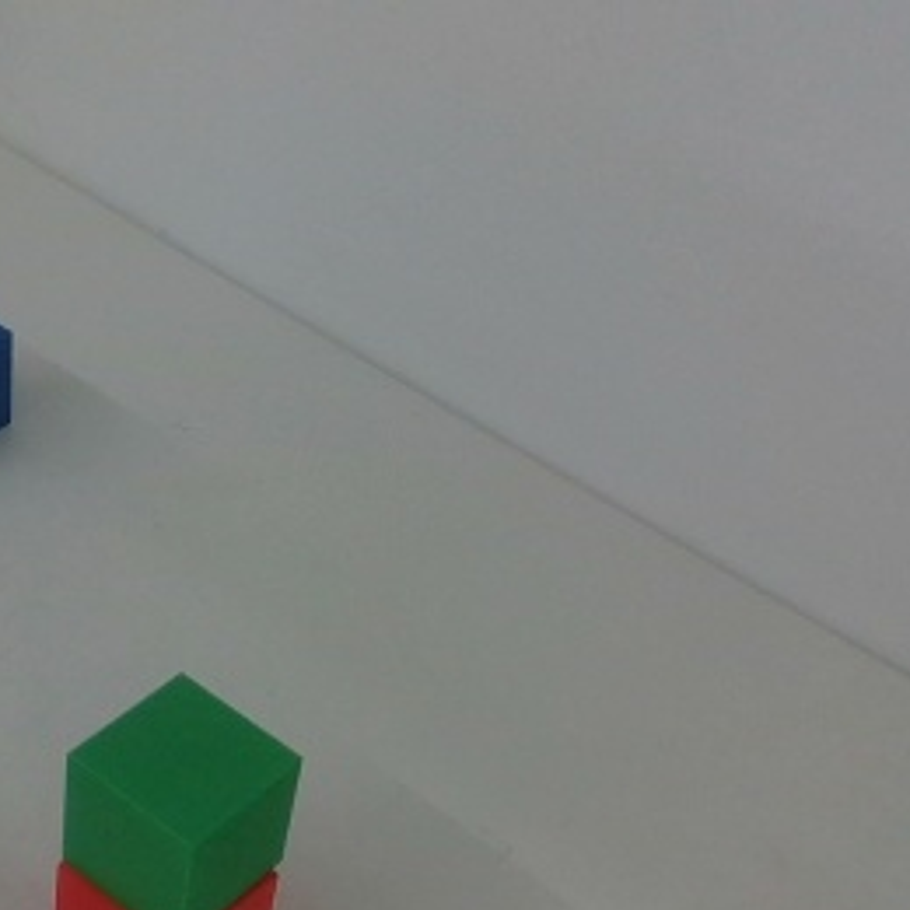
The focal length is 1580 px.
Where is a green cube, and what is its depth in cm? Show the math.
Location: (180, 775)
Opposite edges: (91, 735), (263, 873)
Apparent size = √((263 - 91)² + (873 - 735)²) = 221 px
True size ≈ 7.0 cm
Depth = focal length × true size / apparent size = 1580 × 7.0 / 221 = 50.0 cm
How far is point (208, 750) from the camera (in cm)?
46.8
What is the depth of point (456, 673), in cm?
66.0
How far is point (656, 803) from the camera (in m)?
0.623
